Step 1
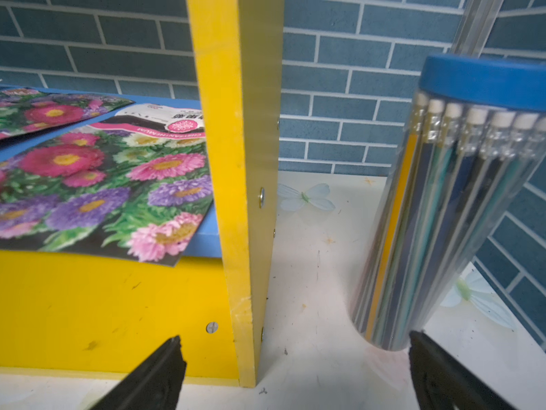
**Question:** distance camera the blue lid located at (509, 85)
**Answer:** Around 8.6 centimetres.

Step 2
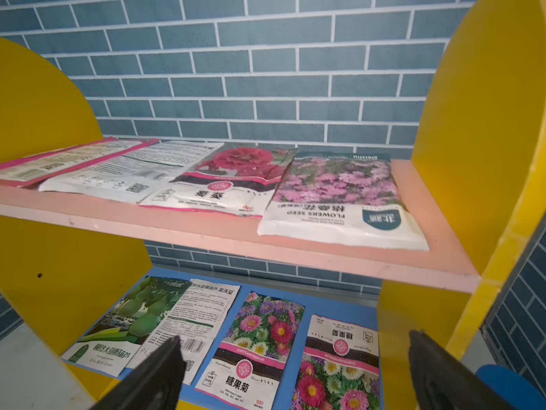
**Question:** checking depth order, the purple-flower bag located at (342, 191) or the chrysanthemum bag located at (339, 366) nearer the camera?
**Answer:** Pretty sure it's the purple-flower bag.

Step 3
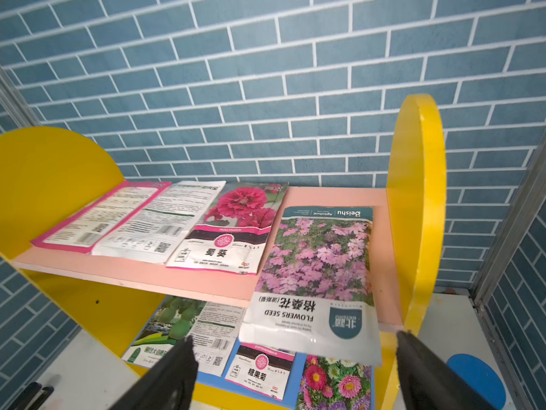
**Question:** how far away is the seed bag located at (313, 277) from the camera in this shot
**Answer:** The depth is 22.6 centimetres.

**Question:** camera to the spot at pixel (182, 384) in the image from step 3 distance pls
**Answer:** Looks like 9.0 centimetres.

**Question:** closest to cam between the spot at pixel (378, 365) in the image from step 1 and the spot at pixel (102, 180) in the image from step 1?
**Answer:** I'd say the spot at pixel (102, 180) in the image from step 1.

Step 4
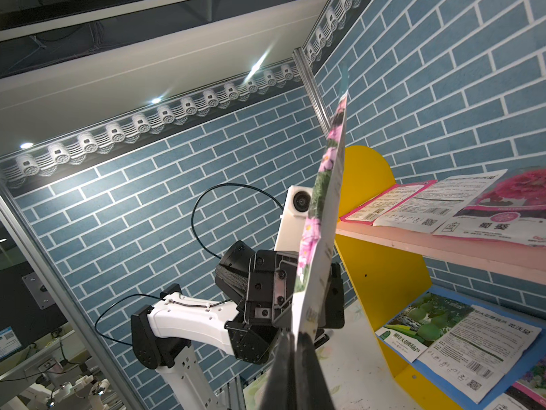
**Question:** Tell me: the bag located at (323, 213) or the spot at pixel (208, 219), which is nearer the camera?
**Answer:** The bag located at (323, 213) is closer to the camera.

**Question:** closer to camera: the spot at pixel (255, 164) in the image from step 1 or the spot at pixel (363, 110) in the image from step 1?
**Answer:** It's the spot at pixel (255, 164) in the image from step 1.

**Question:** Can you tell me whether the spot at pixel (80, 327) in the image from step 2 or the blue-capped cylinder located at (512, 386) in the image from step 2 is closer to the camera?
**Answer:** The closer one is the blue-capped cylinder located at (512, 386) in the image from step 2.

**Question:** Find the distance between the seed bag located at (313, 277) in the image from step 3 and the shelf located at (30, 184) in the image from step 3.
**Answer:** Around 41.5 centimetres, point to point.

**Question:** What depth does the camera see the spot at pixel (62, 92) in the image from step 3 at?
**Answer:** 61.4 centimetres from the camera.

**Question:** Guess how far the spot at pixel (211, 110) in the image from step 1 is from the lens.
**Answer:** 6.9 centimetres, roughly.

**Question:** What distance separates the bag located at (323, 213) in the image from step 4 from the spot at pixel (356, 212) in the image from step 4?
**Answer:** It comes to 42.1 centimetres.

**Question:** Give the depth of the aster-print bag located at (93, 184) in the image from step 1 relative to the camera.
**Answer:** Looks like 11.9 centimetres.

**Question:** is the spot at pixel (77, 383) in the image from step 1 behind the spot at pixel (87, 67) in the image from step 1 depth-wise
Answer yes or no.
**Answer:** No.

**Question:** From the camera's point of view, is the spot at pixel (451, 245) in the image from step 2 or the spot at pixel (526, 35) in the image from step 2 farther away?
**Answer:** It would be the spot at pixel (451, 245) in the image from step 2.

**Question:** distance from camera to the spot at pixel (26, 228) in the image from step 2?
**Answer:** It's 33.1 centimetres away.

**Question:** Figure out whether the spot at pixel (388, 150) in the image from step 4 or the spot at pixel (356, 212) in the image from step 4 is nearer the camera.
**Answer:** The nearer one is the spot at pixel (356, 212) in the image from step 4.

